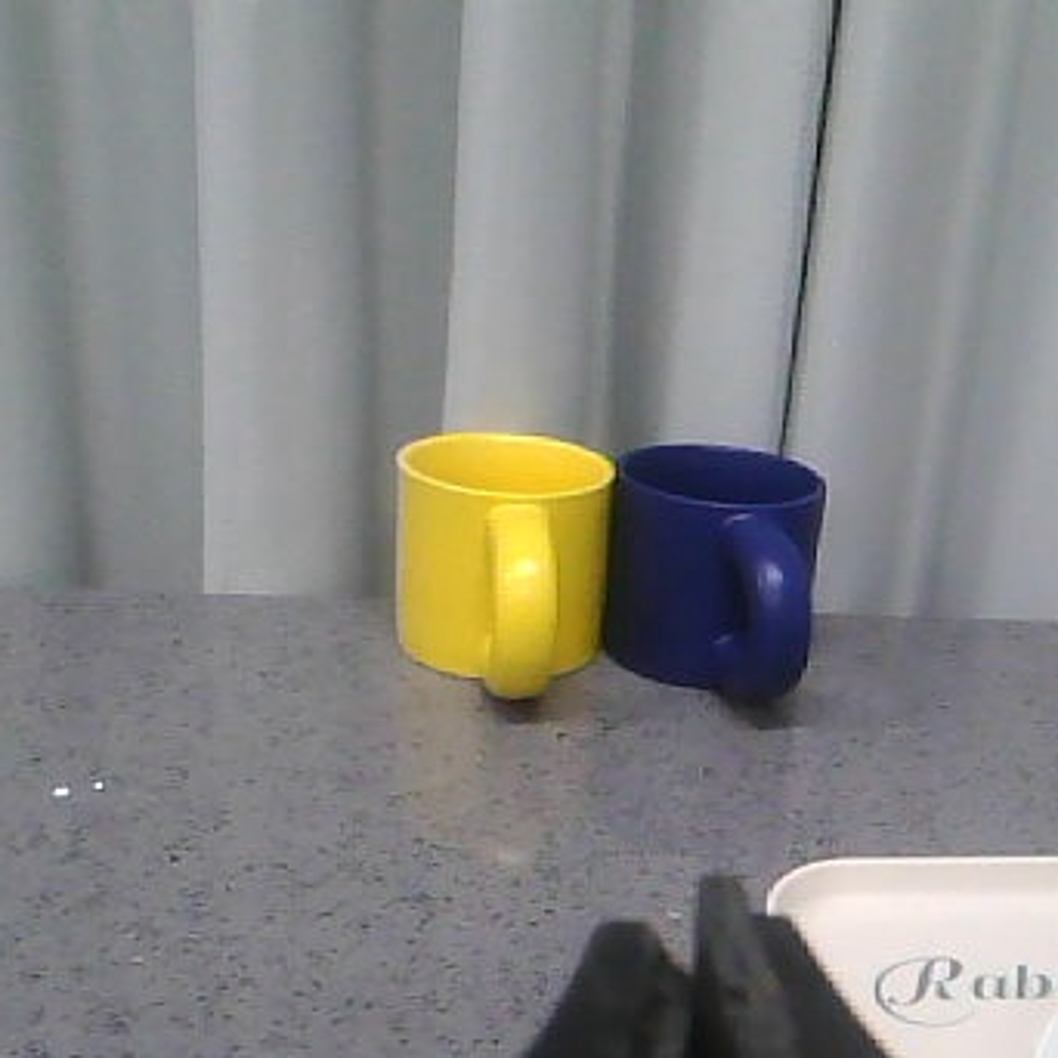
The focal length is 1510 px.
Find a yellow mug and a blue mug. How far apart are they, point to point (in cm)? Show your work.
Yellow mug: at (502, 533), depth ≈ 57.1 cm
Blue mug: at (716, 527), depth ≈ 59.0 cm
Difference in the image plane ≈ 8.1 cm
Depth difference = 59.0 − 57.1 = 1.9 cm
Straight-line distance = √(difference in the image plane² + depth difference²) = √(8.1² + 1.9²) = 8.3 cm
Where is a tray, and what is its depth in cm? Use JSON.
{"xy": [954, 957], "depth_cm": 45.7}
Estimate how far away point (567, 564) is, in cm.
59.7
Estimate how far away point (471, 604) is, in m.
0.60
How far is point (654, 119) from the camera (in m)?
0.64
